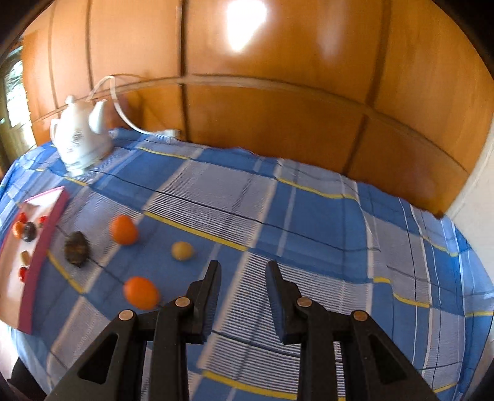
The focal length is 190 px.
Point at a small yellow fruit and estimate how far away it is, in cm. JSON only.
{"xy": [182, 251], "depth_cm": 21.3}
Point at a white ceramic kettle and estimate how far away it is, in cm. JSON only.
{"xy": [88, 144], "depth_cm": 30.5}
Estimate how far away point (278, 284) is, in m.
0.094
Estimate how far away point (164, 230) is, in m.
0.248
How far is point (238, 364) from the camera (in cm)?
14.3
